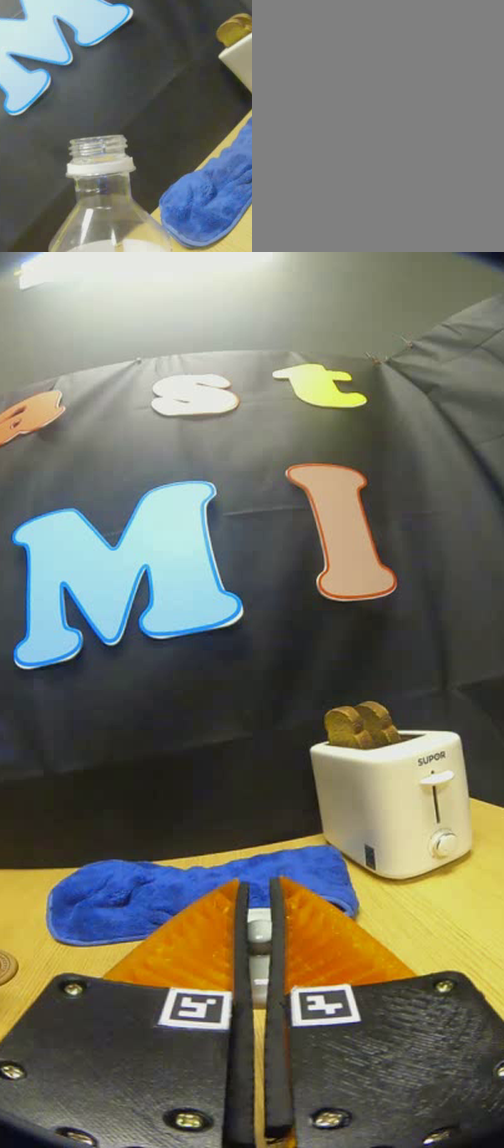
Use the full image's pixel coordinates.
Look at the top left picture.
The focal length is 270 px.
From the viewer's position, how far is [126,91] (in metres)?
0.529

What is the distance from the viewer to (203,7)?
0.594 metres

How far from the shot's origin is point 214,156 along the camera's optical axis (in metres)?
0.535

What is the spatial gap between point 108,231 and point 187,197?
292 mm

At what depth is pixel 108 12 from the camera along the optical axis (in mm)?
542

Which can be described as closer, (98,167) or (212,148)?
(98,167)

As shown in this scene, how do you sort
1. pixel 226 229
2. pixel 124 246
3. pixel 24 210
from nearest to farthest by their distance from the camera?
pixel 124 246 → pixel 226 229 → pixel 24 210

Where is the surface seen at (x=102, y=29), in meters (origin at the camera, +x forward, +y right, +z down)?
(0.534, -0.046, -0.237)

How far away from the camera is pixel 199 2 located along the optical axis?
595 mm

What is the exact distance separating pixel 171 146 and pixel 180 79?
163 millimetres

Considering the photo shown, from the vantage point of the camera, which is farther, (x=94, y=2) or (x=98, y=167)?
(x=94, y=2)

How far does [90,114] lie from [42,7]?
12.00 inches

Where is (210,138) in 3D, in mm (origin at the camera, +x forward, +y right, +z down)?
(546, 181, 26)

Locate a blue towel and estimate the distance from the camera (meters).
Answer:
(240,172), 0.348 meters

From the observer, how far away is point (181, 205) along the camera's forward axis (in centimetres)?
35.6

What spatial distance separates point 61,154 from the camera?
0.494 meters

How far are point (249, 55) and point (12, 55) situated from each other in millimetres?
474

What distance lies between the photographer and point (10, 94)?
1.599 feet
